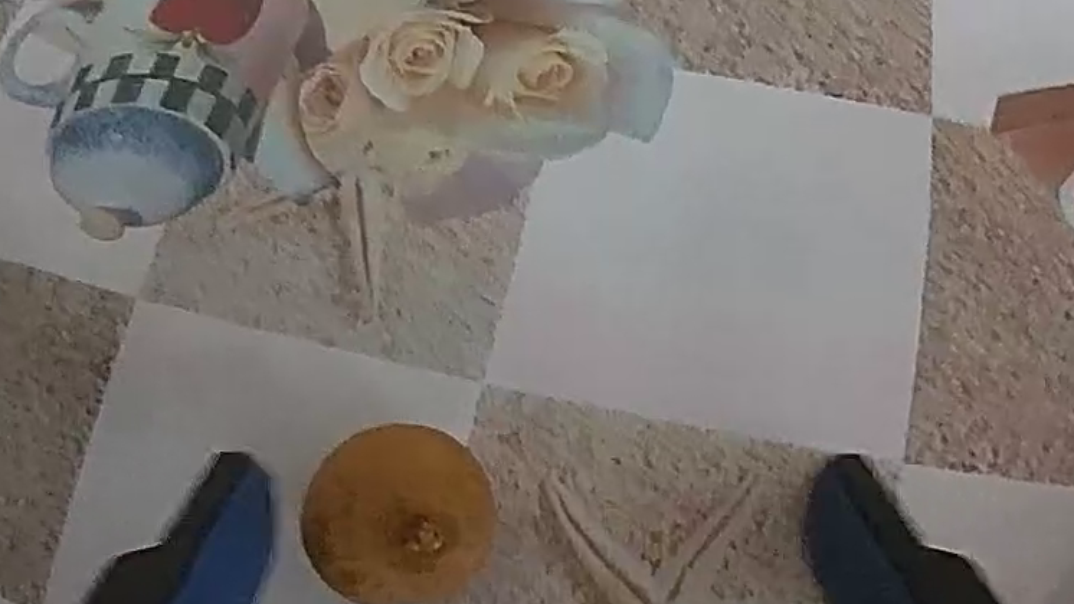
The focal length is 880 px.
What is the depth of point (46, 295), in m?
0.15
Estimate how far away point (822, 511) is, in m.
0.11
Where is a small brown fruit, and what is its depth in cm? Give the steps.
Location: (396, 529)
Edges: (301, 516), (494, 516)
Span in the image = 494 - 301 = 193 px
Actual span ≈ 2.6 cm
Distance from the camera = focal length * actual span / span in the image = 880 * 2.6 / 193 = 11.9 cm
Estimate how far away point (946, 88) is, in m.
0.15
